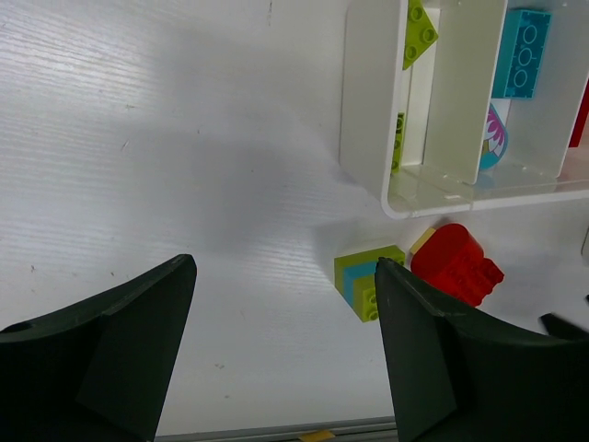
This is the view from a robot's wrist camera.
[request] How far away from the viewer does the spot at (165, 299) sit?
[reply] approx. 0.117 metres
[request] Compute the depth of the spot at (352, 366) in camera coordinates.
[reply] approx. 0.390 metres
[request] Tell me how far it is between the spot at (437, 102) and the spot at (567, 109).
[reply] approx. 0.097 metres
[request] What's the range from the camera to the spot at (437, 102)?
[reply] approx. 0.292 metres
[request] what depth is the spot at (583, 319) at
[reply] approx. 0.499 metres
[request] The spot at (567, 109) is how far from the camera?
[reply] approx. 0.277 metres
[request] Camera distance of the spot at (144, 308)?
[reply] approx. 0.101 metres
